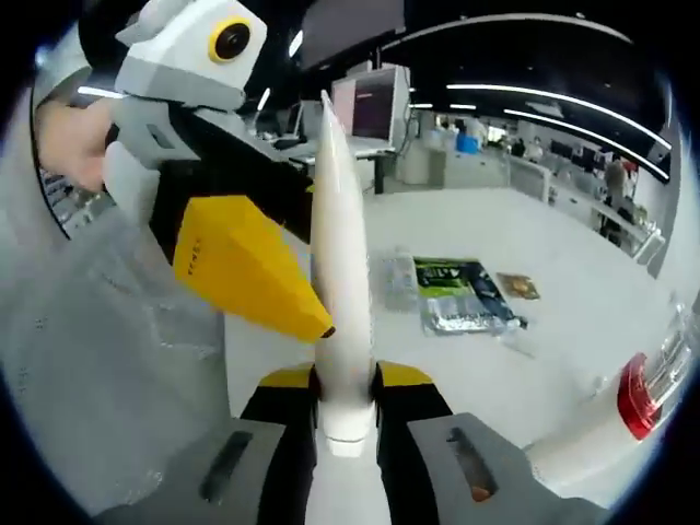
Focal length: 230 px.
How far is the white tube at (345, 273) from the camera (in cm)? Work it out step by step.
Real size ≈ 2.0 cm
Opposite edges: (312, 275), (367, 272)
Apparent size = √((367 - 312)² + (275 - 272)²) = 55 px
Distance from the camera = focal length · real size / apparent size = 230 · 2.0 / 55 = 8.4 cm
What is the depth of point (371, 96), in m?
0.549
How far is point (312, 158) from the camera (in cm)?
48.6
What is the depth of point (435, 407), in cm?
7.0
